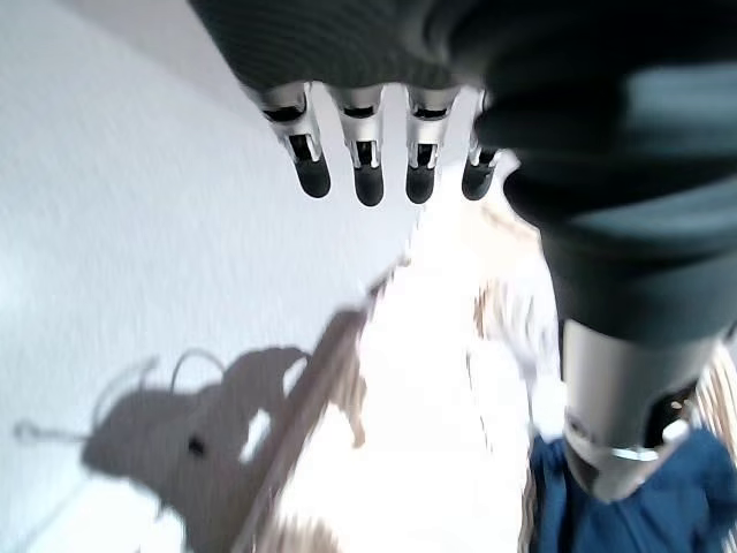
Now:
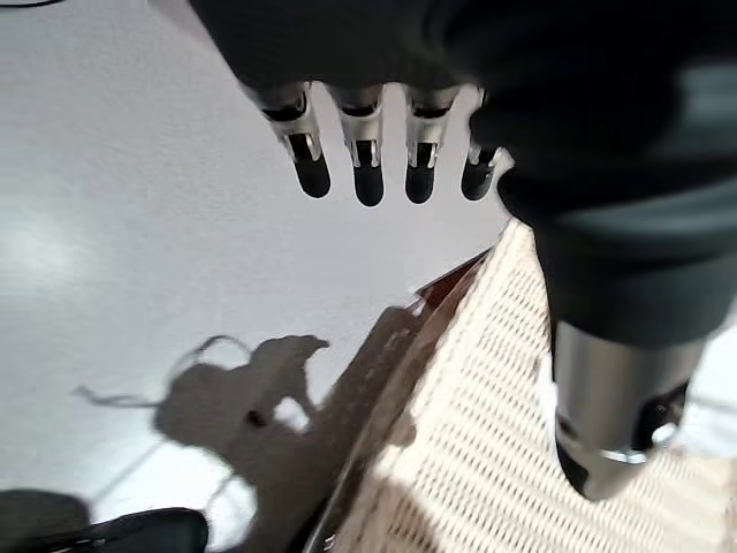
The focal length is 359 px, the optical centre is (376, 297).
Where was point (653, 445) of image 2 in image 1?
on the gripper
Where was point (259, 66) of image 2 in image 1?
on the gripper
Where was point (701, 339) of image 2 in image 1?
on the gripper
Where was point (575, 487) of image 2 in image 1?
on the gripper
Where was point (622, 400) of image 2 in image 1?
on the gripper
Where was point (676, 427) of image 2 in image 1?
on the gripper
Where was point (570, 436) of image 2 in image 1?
on the gripper
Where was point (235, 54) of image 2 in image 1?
on the gripper
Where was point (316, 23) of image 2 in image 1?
on the gripper
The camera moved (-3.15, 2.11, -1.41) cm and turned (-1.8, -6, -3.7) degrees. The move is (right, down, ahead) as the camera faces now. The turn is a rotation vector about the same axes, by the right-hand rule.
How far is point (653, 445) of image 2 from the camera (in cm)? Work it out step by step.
Match in image 1: it moves with the camera, so can't triangulate
Depth ≈ 7.4 cm
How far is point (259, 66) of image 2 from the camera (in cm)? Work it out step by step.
Match in image 1: it moves with the camera, so can't triangulate
Depth ≈ 7.7 cm
